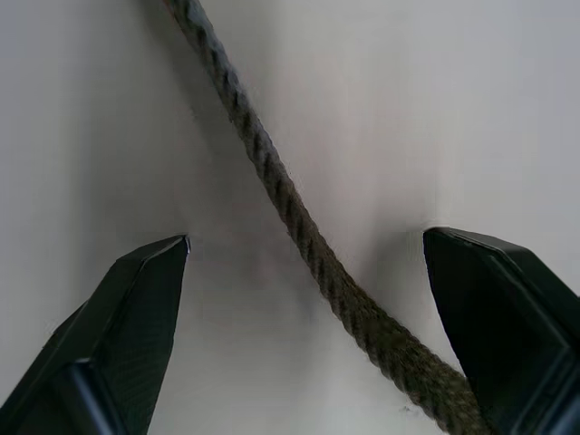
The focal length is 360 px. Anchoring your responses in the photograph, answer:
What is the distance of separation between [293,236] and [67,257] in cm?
6.5

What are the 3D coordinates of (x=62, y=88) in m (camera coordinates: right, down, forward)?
(-0.062, -0.035, 0.097)

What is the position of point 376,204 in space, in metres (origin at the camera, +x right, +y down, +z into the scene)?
(0.026, -0.003, 0.104)

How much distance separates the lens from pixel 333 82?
0.10m

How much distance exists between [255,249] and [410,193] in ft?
0.16

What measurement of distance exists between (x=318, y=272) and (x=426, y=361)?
1.50 inches

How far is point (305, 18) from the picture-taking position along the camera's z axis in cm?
9.9

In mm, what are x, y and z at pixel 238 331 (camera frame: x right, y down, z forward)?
(-15, 34, 103)

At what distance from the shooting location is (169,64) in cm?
9.7

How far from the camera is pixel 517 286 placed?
62mm

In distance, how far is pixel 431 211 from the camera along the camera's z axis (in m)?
0.11

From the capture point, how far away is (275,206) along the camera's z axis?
0.338 feet

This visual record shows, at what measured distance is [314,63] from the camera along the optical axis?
0.328 ft

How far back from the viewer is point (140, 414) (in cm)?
6.6

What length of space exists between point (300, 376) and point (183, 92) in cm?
8.9

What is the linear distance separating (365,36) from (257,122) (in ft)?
0.13

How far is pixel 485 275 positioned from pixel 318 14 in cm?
8.1

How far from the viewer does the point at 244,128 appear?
10.0cm
